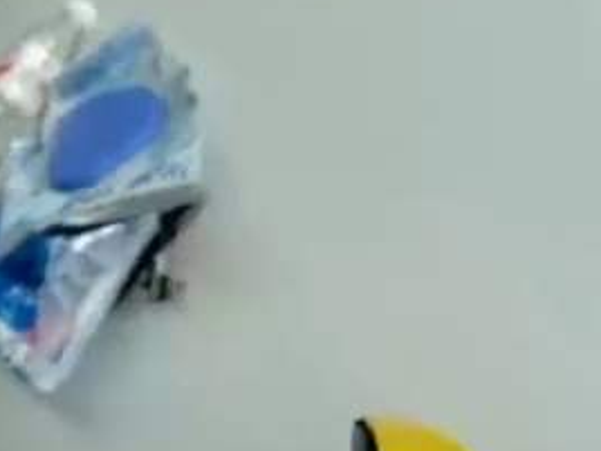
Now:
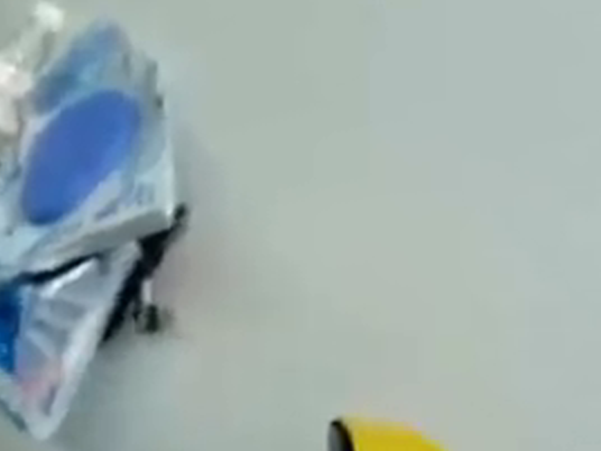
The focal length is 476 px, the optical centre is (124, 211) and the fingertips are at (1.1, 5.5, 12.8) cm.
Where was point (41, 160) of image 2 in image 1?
[66, 138]
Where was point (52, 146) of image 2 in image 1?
[78, 128]
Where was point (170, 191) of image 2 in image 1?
[199, 174]
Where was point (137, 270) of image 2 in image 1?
[153, 243]
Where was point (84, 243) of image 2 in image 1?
[113, 207]
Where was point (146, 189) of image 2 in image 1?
[179, 167]
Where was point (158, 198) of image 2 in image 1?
[190, 175]
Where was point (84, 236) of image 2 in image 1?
[114, 201]
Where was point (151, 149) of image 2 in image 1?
[182, 136]
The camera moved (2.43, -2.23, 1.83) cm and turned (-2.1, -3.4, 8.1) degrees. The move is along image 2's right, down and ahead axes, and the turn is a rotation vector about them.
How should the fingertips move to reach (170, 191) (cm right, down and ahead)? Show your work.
Match in image 1: (199, 174)
Lens distortion: small
Without the rotation = (199, 174) rotated by (2.1, 3.4, -8.1) degrees = (221, 144)
Parallax in x = 221 - 170 = 51 px
Pixels from centre = 221 - 124 = 97 px
Depth = (focal length × move right - pixels from centre × move ahead) / parallax = (476 × 2.43 - 97 × 1.83) / 51 = (1156.68 - 177.51) / 51 = 979.17 / 51 = 19.2 cm
Right of the camera = (x - centre x) × depth / focal length = (170 - 124) × 19.2 / 476 = 1.9 cm
Down from the camera = (y - centre y) × depth / focal length = (191 - 211) × 19.2 / 476 = -0.8 cm
From the fingertips = (right, down, depth) - fingertips = (1.9, -0.8, 19.2) - (1.1, 5.5, 12.8) = (0.8, -6.3, 6.4) cm
Between the fingers? no
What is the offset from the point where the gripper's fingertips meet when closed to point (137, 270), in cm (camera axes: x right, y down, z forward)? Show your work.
Match in image 1: (153, 243)
Lens distortion: small
Without the rotation = (153, 243) rotated by (2.1, 3.4, -8.1) degrees = (184, 219)
Parallax in y = 219 - 270 = -51 px
Pixels from centre = 219 - 211 = 8 px
Depth = (focal length × move down - pixels from centre × move ahead) / parallax = (476 × (-2.23) - 8 × 1.83) / (-51) = (-1061.48 - 14.64) / (-51) = -1076.12 / (-51) = 21.1 cm
Right of the camera = (x - centre x) × depth / focal length = (137 - 124) × 21.1 / 476 = 0.6 cm
Down from the camera = (y - centre y) × depth / focal length = (270 - 211) × 21.1 / 476 = 2.6 cm
From the fingertips = (right, down, depth) - fingertips = (0.6, 2.6, 21.1) - (1.1, 5.5, 12.8) = (-0.5, -2.9, 8.3) cm
Between the fingers? no
